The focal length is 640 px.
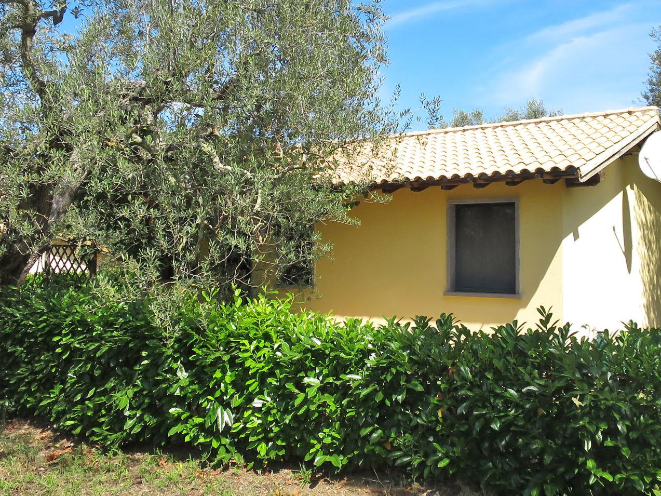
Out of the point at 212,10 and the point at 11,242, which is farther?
the point at 11,242

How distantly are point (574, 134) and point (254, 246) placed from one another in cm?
601

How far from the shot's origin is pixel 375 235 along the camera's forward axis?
10233mm

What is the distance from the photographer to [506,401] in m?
5.09

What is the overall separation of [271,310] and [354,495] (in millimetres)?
1868

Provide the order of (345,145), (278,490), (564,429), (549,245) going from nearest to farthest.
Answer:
(564,429)
(278,490)
(345,145)
(549,245)

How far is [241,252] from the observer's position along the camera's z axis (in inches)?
255

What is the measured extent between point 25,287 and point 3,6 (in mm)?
3578

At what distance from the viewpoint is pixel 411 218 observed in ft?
32.6

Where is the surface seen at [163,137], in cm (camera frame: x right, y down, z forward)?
(-166, -110, 635)

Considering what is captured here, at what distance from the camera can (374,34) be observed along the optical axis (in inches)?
306

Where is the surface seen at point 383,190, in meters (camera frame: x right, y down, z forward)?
(0.81, -0.86, 9.57)

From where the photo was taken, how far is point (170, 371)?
644 cm

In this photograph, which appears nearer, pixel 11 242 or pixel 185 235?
pixel 185 235

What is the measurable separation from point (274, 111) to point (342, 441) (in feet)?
10.8

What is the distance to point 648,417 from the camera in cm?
474

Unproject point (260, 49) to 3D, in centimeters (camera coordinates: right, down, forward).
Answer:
(-71, -201, 638)

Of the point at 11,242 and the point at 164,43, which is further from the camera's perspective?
the point at 11,242

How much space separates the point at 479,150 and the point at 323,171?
160 inches

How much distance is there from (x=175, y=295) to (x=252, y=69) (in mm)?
2286

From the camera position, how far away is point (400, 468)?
581cm

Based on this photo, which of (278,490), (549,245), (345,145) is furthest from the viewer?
(549,245)

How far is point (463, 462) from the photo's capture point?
5.31m
